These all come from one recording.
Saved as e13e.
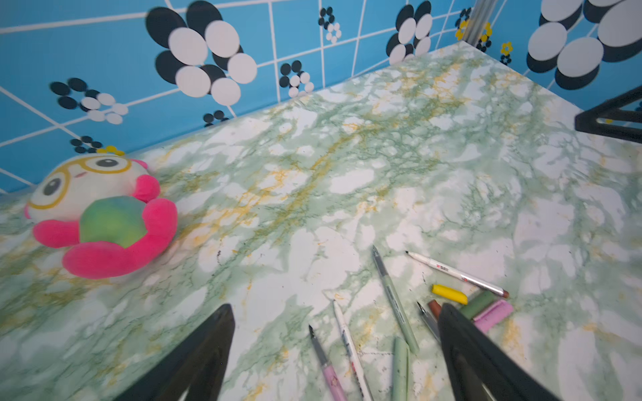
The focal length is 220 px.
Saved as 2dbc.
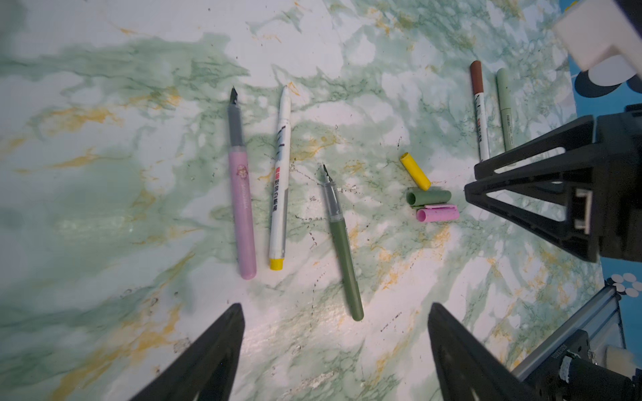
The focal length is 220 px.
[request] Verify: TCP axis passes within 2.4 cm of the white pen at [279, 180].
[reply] No
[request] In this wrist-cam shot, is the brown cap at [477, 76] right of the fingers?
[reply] Yes
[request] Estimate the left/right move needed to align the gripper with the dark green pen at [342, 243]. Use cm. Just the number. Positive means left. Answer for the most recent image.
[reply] -0.8
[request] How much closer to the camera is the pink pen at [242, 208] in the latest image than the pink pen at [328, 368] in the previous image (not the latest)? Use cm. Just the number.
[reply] 9.3
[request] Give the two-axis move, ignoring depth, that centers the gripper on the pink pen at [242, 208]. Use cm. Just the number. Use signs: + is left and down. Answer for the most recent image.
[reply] 6.1, -0.8
